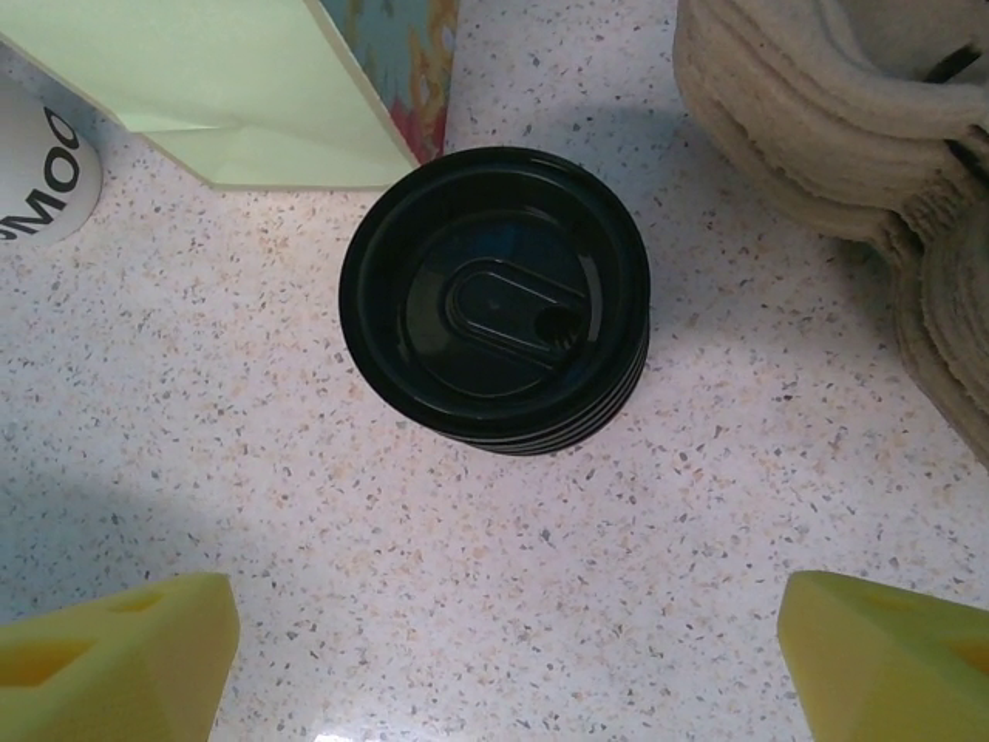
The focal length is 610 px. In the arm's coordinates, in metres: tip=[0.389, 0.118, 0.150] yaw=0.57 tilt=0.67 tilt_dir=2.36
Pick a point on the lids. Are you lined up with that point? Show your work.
Lids: pixel (495, 297)
Where the gripper would land, going straight down: (567, 537)
Offset right in the image ≈ -0.018 m
Offset up in the image ≈ 0.079 m
Image right, in the arm's axes = (cos(yaw), sin(yaw)) = (cos(0.57), sin(0.57)) = (0.842, 0.540)
Image up, in the arm's axes = (-sin(yaw), cos(yaw)) = (-0.540, 0.842)
Move = offset right × image right + offset up × image up = -0.018 × (0.842, 0.540) + 0.079 × (-0.540, 0.842) = (-0.058, 0.057) m
Goal = tip + move = (0.389, 0.118) + (-0.058, 0.057) = (0.331, 0.175) m
Length of the move = √((-0.058)² + 0.057²) = 0.081 m
Lined up (within 0.02 m)? 0.081 ≥ 0.02, so no
